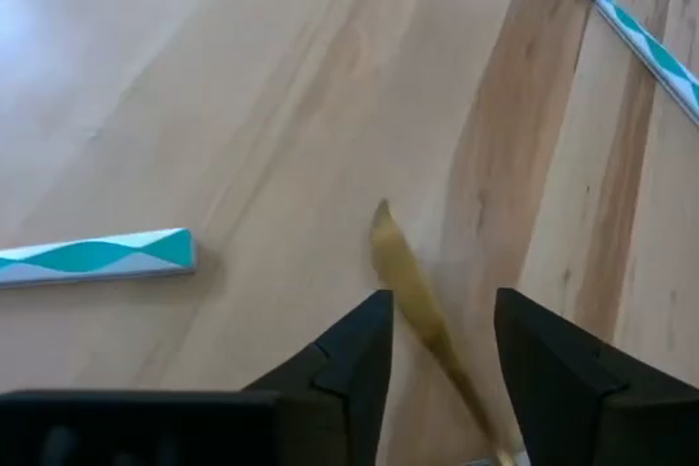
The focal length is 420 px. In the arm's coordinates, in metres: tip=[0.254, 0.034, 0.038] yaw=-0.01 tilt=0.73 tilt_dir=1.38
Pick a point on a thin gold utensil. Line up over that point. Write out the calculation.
Thin gold utensil: at (401, 277)
Where the gripper would land: (417, 337)
Gap right in the picture ≈ -0.006 m
Gap up in the picture ≈ 0.022 m
Picture right, in the arm's axes = (cos(yaw), sin(yaw)) = (cos(-0.01), sin(-0.01)) = (1.000, -0.010)
Picture up, in the arm's axes = (-sin(yaw), cos(yaw)) = (0.010, 1.000)
Move = gap right × picture right + gap up × picture up = -0.006 × (1.000, -0.010) + 0.022 × (0.010, 1.000) = (-0.006, 0.022) m
Target = tip + move = (0.254, 0.034) + (-0.006, 0.022) = (0.248, 0.056) m
Length of the move = √((-0.006)² + 0.022²) = 0.023 m
Lined up before moving (within 0.02 m)? 0.023 ≥ 0.02, so no
